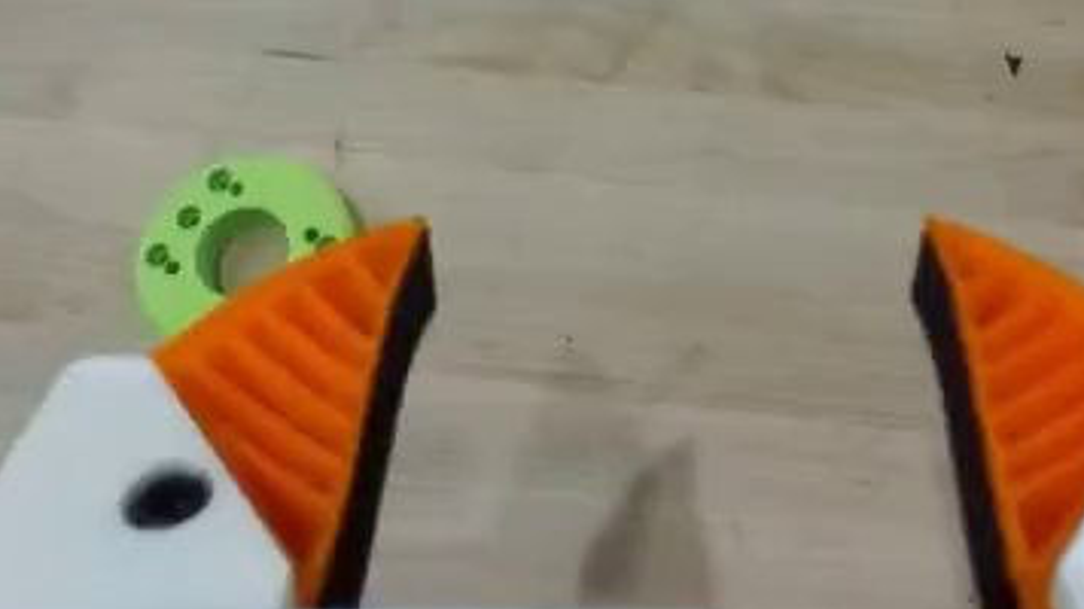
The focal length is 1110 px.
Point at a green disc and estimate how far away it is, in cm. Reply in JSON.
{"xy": [245, 190], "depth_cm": 45.8}
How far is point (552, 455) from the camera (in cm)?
47.3
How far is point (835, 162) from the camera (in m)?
0.487
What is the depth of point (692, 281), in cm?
48.2
